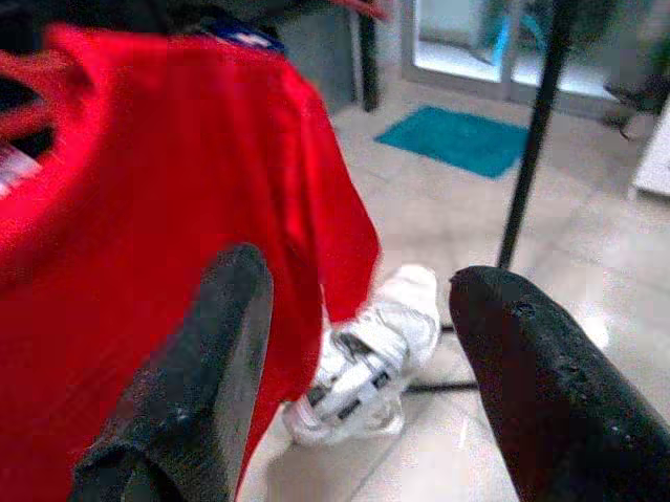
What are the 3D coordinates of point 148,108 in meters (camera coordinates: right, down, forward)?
(-0.099, -0.075, 0.222)

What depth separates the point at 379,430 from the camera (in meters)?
0.777

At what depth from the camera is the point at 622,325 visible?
2.946ft

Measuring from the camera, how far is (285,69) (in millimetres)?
273

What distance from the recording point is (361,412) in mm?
774

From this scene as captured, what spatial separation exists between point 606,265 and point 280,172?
1.001 meters

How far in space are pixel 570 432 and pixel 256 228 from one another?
0.260 meters

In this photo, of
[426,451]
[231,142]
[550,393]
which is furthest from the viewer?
[426,451]

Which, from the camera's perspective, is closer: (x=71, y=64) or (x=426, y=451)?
(x=71, y=64)

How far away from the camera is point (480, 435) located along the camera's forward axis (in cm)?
77.8

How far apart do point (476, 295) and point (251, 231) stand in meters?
0.228

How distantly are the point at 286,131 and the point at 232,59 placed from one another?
0.060 m

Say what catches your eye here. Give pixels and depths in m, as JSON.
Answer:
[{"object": "white shoe", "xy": [366, 355], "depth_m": 0.820}]

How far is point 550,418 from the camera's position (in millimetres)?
64

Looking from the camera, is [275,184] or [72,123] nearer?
[72,123]

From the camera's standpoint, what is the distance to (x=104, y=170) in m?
0.208

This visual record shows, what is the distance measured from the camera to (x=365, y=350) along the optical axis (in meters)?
0.829

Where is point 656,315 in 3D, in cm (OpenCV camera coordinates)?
(68.5, 13.8, 90.4)
